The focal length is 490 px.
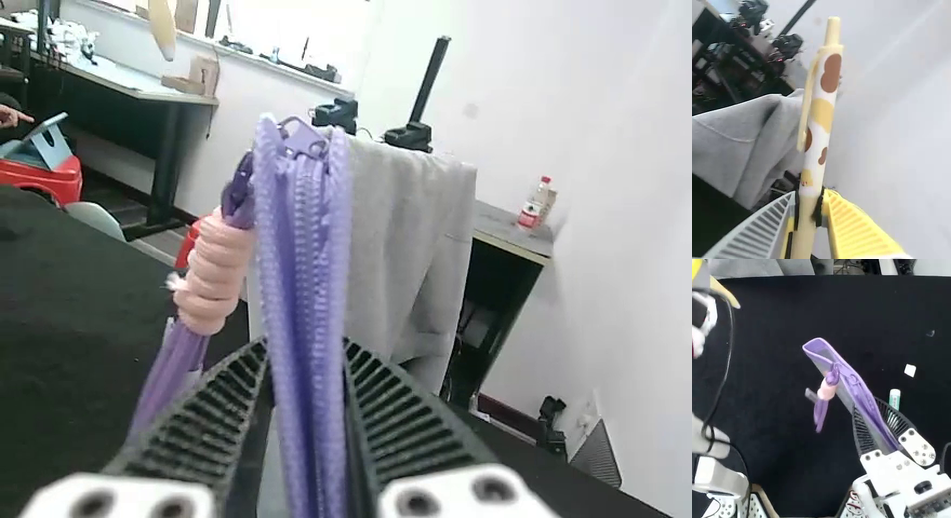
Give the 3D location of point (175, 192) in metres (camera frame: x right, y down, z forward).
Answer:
(-0.808, -0.301, 2.408)

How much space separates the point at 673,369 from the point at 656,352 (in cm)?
9.1

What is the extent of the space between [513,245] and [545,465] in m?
0.966

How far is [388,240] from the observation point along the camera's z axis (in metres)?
0.657

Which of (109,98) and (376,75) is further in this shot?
(109,98)

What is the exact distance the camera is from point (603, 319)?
1.352 metres

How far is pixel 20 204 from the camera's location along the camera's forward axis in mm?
703

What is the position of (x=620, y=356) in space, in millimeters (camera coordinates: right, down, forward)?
(690, 254, 1207)

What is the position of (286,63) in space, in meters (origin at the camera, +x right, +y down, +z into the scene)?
(-0.228, -0.809, 2.074)

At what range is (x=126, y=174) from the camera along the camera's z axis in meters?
2.459

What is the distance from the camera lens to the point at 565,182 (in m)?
1.590

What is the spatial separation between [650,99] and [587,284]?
54.0 cm

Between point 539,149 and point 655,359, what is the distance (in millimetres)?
802

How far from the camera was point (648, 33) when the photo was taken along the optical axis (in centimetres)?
139.5

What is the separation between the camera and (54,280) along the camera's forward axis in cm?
55.6

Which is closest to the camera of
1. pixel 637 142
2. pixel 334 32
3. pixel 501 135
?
pixel 637 142

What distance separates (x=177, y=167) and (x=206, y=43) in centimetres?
58.6

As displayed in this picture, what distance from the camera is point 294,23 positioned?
2086 mm

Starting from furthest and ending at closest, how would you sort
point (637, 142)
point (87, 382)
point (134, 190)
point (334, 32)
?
1. point (134, 190)
2. point (334, 32)
3. point (637, 142)
4. point (87, 382)

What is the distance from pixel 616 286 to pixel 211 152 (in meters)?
1.752

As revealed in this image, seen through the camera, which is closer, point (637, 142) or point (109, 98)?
point (637, 142)

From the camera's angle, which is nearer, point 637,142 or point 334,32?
point 637,142

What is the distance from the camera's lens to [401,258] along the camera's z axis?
683mm
